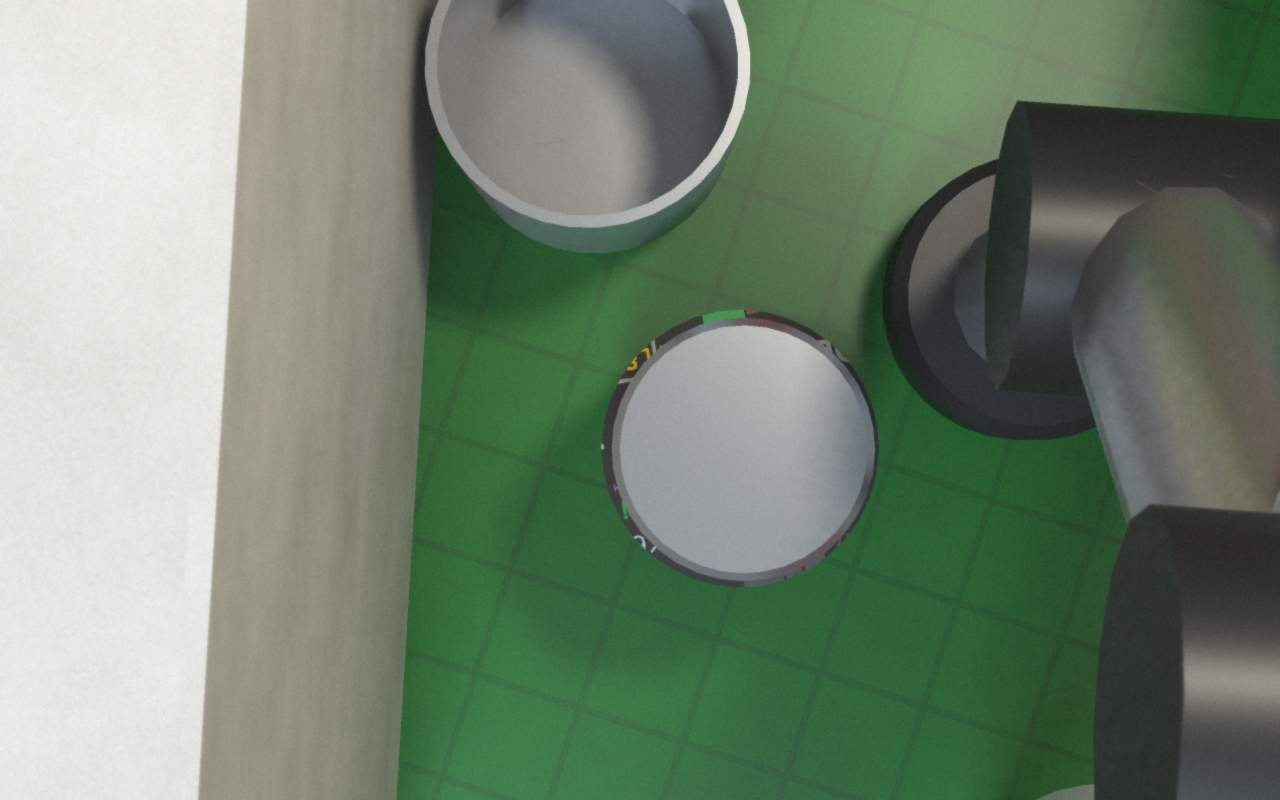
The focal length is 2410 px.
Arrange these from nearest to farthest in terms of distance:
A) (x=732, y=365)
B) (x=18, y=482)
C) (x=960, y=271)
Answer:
(x=18, y=482), (x=732, y=365), (x=960, y=271)

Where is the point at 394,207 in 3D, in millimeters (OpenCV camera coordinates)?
(-60, -47, 592)

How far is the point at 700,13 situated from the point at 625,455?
0.143 meters

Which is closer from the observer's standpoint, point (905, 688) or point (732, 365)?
point (732, 365)

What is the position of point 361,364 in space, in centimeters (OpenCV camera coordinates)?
(-6.3, -0.8, 54.3)

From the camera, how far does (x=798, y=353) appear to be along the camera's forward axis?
1.927 feet

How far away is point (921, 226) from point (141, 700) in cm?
34.5

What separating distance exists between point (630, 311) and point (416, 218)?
0.076 metres

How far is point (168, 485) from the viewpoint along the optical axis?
36.5 cm

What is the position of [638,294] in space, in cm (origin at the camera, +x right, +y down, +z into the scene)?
(0.0, -3.0, 69.3)

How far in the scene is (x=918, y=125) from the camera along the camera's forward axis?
27.32 inches

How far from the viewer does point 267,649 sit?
1.399 feet

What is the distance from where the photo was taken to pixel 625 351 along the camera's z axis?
2.275ft

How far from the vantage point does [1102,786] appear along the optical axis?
0.363 metres

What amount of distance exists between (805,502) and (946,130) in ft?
0.511

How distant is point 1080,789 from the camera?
686 millimetres

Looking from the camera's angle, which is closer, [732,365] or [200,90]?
[200,90]

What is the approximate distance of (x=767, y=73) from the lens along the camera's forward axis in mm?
694

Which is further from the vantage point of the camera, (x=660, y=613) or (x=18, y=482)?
(x=660, y=613)

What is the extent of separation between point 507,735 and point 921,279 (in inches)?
6.94

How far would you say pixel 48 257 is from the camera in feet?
1.199

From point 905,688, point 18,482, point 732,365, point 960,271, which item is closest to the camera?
point 18,482
